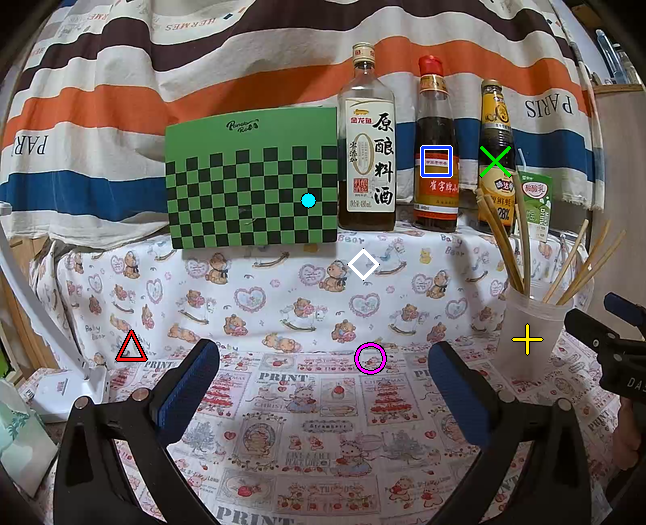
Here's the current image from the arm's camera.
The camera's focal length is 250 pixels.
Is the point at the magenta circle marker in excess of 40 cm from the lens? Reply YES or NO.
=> NO.
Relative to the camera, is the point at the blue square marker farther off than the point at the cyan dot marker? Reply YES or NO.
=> YES.
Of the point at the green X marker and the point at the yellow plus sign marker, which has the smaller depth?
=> The point at the yellow plus sign marker.
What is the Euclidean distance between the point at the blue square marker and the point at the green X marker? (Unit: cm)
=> 10.1 cm.
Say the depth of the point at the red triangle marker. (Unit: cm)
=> 28.5 cm.
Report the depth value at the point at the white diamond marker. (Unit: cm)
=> 27.1 cm.
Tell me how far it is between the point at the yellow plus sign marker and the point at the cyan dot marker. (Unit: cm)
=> 27.9 cm.
